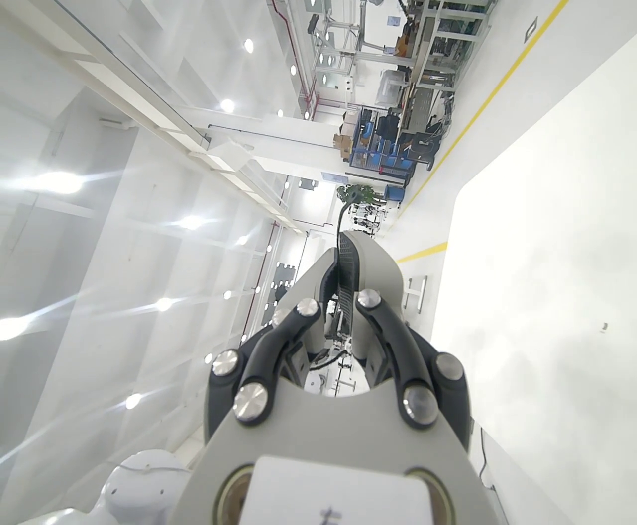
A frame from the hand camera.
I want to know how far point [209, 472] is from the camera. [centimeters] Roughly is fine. From where the picture was taken, point [209, 472] is about 5 centimeters away.
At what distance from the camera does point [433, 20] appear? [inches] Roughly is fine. Point [433, 20] has a depth from the camera of 116 inches.
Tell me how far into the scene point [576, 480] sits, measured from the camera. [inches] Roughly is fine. Relative to the camera, point [576, 480] sits at a depth of 9 inches.
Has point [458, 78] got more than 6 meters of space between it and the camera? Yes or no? No.
